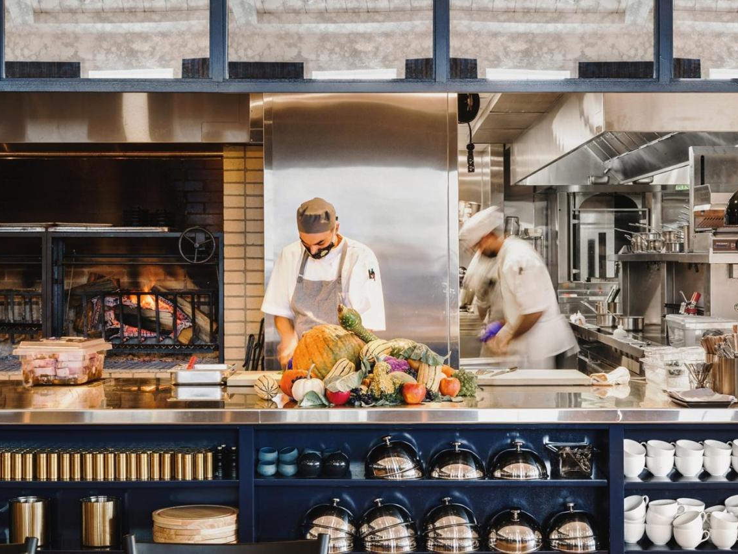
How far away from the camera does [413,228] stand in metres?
4.64

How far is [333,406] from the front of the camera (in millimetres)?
2946

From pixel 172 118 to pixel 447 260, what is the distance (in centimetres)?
206

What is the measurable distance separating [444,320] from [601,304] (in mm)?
3853

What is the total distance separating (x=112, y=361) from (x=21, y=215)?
4.55 feet

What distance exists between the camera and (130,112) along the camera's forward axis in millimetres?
5242

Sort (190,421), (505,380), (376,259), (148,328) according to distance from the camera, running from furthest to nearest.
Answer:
(148,328) → (376,259) → (505,380) → (190,421)

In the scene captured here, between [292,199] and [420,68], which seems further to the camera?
[292,199]

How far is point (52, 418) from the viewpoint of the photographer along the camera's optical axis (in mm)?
2905

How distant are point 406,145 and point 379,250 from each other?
627 mm

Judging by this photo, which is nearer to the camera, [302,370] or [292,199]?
[302,370]

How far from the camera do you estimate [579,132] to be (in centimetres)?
508

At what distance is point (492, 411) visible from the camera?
2891 mm

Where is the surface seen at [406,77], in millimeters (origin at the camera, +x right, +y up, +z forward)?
(138, 731, 2951)

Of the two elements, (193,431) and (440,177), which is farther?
(440,177)

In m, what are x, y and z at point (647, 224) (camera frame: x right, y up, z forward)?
(3.02, 0.57, 8.75)

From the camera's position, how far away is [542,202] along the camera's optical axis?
880 cm

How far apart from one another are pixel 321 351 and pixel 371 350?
0.69ft

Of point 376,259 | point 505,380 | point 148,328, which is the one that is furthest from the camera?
point 148,328

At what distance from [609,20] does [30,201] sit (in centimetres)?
455

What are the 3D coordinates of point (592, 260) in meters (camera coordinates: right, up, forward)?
(2.43, 0.18, 8.76)

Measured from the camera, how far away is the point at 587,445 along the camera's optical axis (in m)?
3.01

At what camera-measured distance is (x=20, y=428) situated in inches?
120
